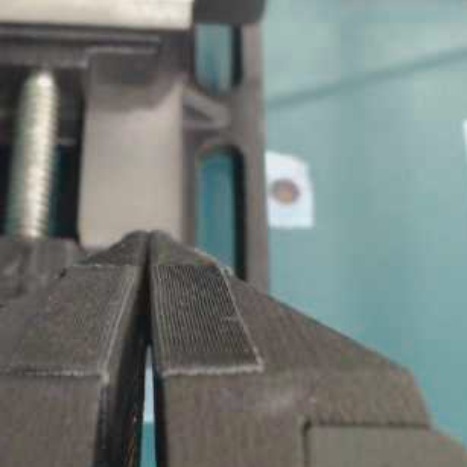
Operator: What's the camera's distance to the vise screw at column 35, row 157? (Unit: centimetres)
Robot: 29.3 centimetres
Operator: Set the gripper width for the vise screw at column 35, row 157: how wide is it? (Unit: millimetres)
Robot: 12 millimetres
